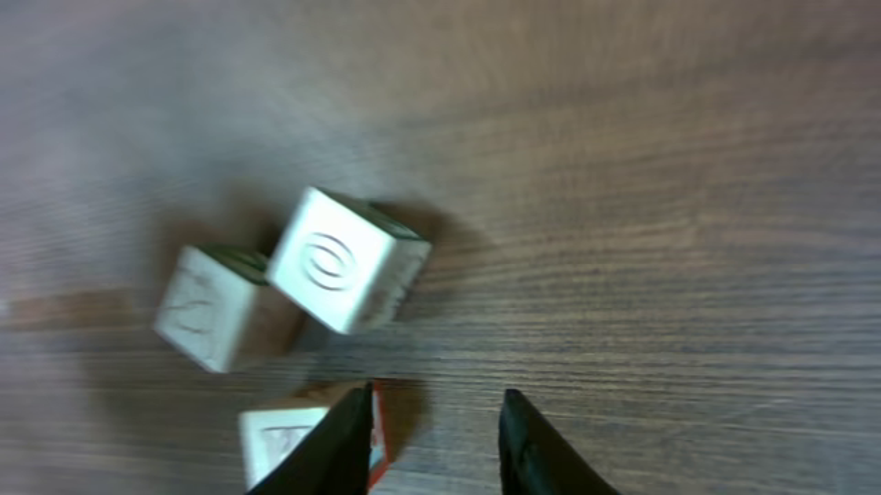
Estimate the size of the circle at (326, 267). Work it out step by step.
Physical size ~ 1.4 cm
Edges: (321, 288), (334, 239)
Size in the image = sqrt((334 - 321)**2 + (288 - 239)**2) = 51 px
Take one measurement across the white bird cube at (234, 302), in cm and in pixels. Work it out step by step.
Physical size ~ 4.1 cm
Edges: (208, 370), (254, 252)
Size in the image = sqrt((254 - 208)**2 + (370 - 252)**2) = 127 px
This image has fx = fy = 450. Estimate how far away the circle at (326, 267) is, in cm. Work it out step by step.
Depth = focal length * physical size / size in the image = 450 * 1.4 / 51 = 12.4 cm
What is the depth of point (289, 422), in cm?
12.5
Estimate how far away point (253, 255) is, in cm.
15.8
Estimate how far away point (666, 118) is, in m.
0.122
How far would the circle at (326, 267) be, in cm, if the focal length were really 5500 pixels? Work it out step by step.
Depth = focal length * physical size / size in the image = 5500 * 1.4 / 51 = 151.0 cm
